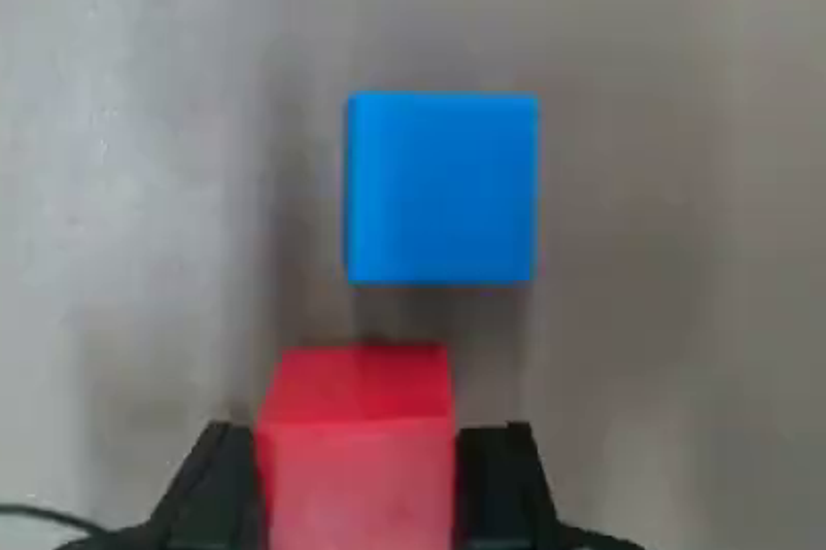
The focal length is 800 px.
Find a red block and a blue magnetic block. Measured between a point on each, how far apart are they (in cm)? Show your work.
Red block: pixel (357, 425), depth ≈ 13.1 cm
Blue magnetic block: pixel (439, 165), depth ≈ 14.5 cm
Difference across the image ≈ 4.6 cm
Depth difference = 14.5 − 13.1 = 1.4 cm
Total distance = √(difference across the image² + depth difference²) = √(4.6² + 1.4²) = 4.8 cm
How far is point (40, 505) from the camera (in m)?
0.176
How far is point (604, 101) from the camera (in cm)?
18.4
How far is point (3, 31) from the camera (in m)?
0.167
